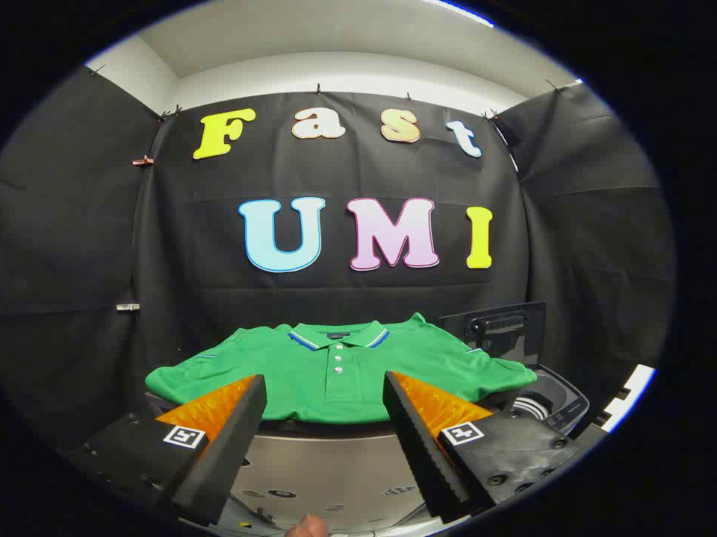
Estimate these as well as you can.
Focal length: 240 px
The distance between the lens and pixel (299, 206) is 87.0 centimetres.
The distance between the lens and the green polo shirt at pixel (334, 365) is 27.2 centimetres.
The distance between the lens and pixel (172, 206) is 73.1 centimetres.
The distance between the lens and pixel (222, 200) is 79.6 centimetres.
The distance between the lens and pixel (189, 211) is 76.1 centimetres.
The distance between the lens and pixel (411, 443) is 7.9 centimetres.
